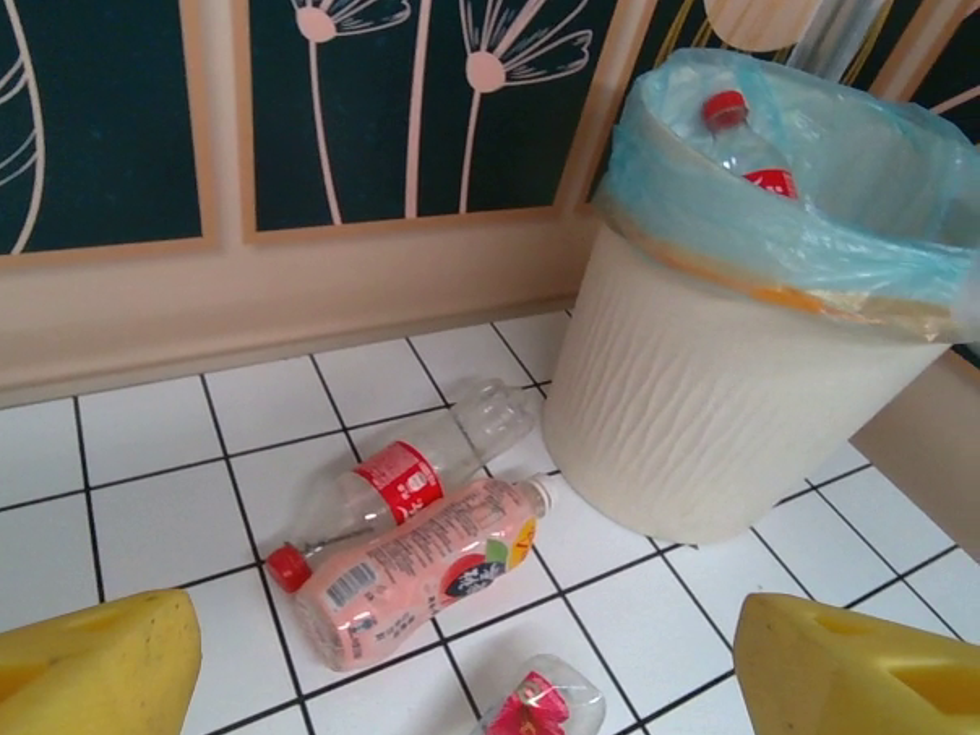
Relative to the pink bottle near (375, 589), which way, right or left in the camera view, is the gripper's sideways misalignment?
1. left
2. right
2
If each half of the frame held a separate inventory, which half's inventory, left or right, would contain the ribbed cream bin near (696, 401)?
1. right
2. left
1
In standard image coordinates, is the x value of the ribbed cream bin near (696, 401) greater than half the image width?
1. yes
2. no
1
